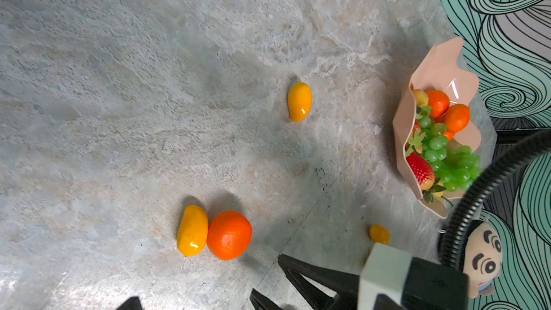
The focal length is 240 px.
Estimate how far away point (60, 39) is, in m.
0.17
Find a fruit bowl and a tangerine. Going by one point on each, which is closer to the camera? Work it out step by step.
Fruit bowl: at (438, 74), depth ≈ 40.4 cm
Tangerine: at (229, 239), depth ≈ 21.1 cm
Comparison: 21.1 < 40.4
Closer: tangerine
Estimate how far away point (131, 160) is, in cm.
19.3
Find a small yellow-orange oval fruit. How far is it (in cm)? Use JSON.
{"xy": [301, 93], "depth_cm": 25.9}
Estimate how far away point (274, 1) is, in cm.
25.8
